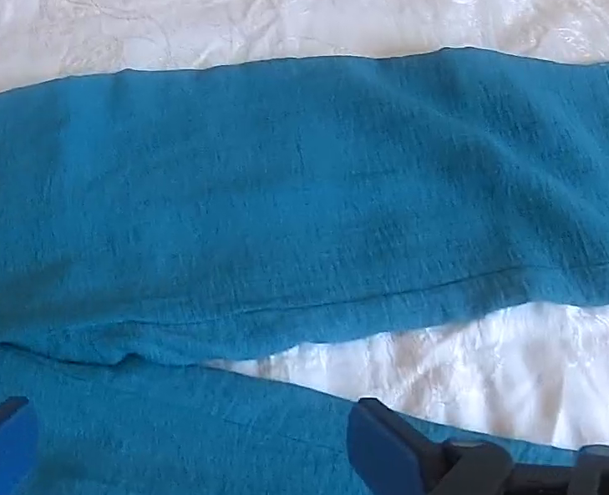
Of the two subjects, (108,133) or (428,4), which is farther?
(428,4)

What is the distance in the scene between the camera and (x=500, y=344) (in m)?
0.384

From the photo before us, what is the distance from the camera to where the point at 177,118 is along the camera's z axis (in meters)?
0.423

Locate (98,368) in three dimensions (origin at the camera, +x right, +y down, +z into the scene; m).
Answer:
(-0.118, 0.070, 0.340)

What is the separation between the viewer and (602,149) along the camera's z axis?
0.448 metres

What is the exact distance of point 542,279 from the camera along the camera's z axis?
1.304 feet

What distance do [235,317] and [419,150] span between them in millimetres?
175

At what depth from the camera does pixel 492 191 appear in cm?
41.8

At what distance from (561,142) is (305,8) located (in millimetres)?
228

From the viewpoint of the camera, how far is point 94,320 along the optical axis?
33.9 cm

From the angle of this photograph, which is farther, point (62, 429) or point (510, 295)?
point (510, 295)

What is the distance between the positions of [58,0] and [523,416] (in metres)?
0.485

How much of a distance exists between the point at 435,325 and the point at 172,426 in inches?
6.78

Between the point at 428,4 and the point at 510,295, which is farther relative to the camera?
the point at 428,4

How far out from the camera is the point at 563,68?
474 mm

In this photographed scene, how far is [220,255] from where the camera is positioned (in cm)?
38.4

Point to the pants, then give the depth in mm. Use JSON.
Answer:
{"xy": [273, 187], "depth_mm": 411}

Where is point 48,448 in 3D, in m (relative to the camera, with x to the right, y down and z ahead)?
(-0.144, 0.117, 0.323)
